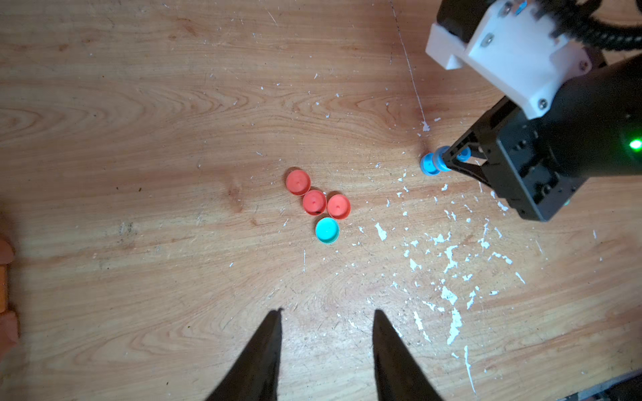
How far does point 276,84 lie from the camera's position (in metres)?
0.26

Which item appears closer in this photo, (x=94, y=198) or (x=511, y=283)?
(x=94, y=198)

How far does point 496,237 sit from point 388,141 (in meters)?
0.18

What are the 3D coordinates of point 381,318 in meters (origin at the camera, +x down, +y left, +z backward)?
(0.045, -0.022, -0.088)

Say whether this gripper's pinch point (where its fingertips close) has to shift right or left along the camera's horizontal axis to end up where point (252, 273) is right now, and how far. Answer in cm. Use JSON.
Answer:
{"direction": "left", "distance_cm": 7.3}

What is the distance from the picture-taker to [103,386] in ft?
0.65

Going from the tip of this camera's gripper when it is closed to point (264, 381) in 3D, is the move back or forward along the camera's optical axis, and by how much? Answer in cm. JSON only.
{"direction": "back", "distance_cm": 2.1}

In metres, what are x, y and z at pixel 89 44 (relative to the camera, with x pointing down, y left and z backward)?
(-0.140, 0.235, -0.224)

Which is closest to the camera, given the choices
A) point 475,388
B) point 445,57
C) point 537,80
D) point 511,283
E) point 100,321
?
point 537,80

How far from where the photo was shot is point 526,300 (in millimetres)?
288

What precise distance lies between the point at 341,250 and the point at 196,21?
0.28m

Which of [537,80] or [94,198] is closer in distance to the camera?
[537,80]

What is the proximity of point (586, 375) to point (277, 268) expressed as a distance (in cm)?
42.4

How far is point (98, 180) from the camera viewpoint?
0.703ft

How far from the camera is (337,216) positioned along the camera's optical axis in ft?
0.82

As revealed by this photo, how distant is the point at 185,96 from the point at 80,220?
14.7 centimetres

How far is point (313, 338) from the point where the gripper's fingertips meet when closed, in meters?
0.17

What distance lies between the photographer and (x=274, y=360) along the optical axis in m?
0.08

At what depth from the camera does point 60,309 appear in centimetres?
19.9

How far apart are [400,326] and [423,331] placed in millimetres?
28

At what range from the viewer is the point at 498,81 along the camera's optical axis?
5.57 inches

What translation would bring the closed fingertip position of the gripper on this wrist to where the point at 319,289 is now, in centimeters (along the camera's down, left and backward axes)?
(4.5, 0.5, -14.6)

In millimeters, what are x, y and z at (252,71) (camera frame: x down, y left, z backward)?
(-129, 80, -252)

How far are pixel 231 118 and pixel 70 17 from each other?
0.586 ft

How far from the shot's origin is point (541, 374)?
0.925 ft

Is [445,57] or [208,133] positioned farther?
[208,133]

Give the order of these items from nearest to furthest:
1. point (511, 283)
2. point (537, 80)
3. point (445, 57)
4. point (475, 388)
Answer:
point (537, 80) → point (445, 57) → point (475, 388) → point (511, 283)
